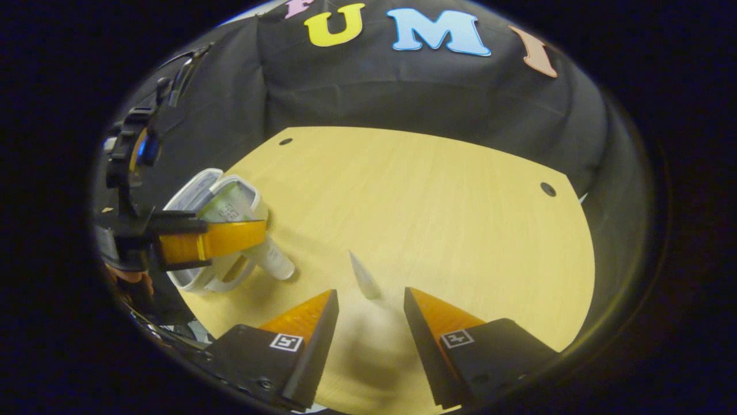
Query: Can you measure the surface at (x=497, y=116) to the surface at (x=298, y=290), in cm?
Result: It comes to 73.1 cm.
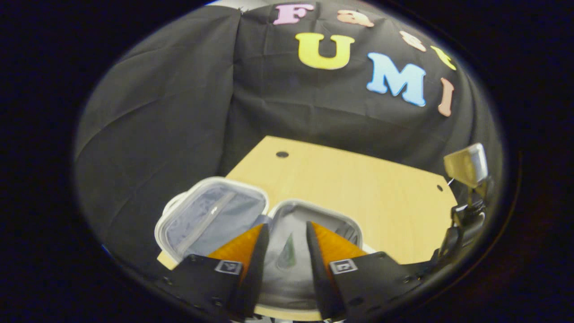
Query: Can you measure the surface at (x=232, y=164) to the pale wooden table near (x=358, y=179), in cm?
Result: It comes to 107.0 cm.
